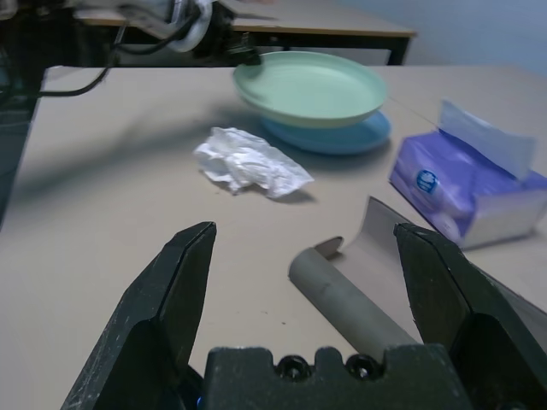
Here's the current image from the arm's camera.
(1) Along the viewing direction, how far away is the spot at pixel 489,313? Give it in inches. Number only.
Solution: 3
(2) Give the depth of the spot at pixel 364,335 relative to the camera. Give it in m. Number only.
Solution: 0.21
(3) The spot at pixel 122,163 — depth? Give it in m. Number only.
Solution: 0.36
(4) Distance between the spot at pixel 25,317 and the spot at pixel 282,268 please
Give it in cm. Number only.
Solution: 18
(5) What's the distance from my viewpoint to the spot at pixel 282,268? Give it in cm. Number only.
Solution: 27
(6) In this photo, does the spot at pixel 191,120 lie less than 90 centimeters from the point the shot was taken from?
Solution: yes
